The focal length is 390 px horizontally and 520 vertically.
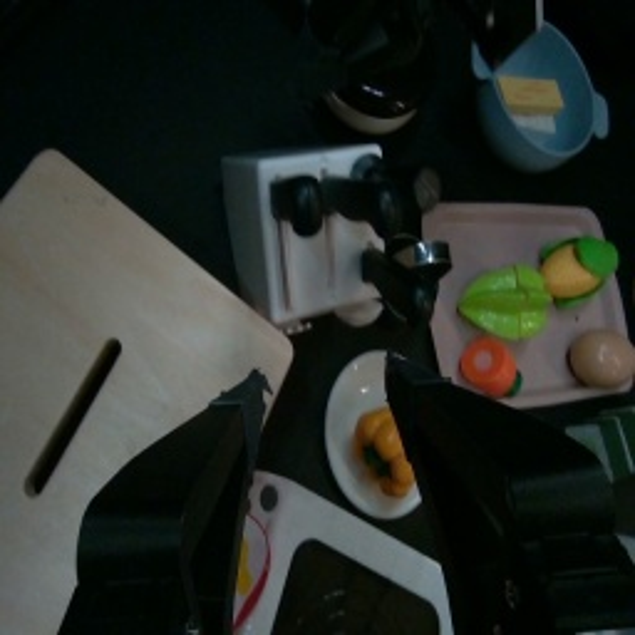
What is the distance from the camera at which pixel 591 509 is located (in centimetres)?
7.1

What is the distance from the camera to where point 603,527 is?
2.79 inches

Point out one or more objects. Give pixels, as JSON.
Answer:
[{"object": "plate", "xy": [350, 427]}, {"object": "tray", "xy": [509, 229]}, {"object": "tomato", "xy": [489, 368]}]

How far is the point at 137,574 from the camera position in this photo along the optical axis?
0.069m

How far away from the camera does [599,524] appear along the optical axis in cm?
7.1

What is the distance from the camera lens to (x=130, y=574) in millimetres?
69

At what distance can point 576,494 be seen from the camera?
2.80 inches

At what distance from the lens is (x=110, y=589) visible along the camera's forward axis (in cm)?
6.9
